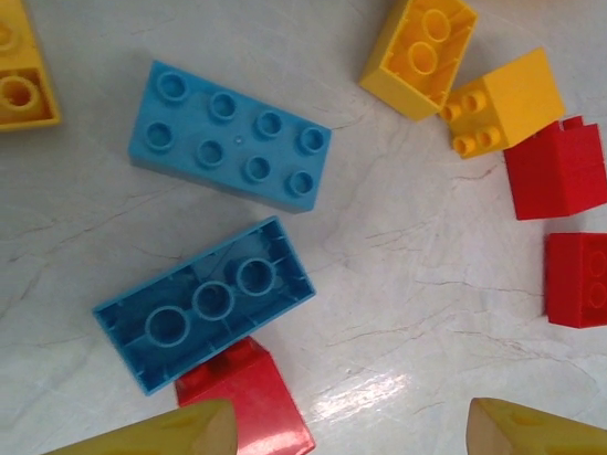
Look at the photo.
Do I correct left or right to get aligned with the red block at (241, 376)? left
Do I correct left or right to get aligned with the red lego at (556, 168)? right
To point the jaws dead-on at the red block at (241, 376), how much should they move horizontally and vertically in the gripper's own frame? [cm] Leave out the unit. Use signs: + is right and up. -3.4, -2.1
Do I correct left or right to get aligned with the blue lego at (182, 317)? left
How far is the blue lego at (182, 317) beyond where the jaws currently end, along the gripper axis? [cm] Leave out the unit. 4.8
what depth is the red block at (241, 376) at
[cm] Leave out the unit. 13.6
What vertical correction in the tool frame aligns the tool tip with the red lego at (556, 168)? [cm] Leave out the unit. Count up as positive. 2.3
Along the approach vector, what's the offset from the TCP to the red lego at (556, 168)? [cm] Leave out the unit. 12.5
